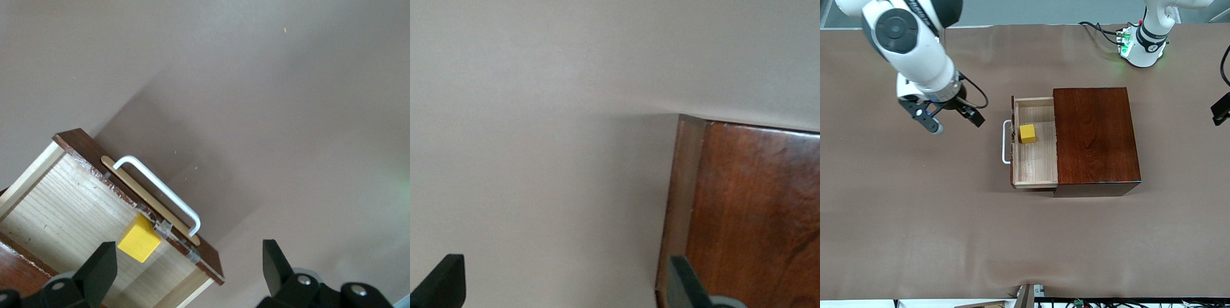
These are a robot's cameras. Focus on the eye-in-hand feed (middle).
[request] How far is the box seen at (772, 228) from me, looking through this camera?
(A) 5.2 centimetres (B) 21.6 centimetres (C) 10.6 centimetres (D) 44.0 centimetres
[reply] (D)
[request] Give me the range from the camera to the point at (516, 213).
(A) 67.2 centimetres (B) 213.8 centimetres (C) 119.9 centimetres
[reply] (A)
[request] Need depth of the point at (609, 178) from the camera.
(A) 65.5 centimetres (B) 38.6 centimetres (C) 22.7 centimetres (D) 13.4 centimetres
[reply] (A)
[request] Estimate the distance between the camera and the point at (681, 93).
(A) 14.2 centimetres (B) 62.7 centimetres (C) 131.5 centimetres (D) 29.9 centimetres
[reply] (B)
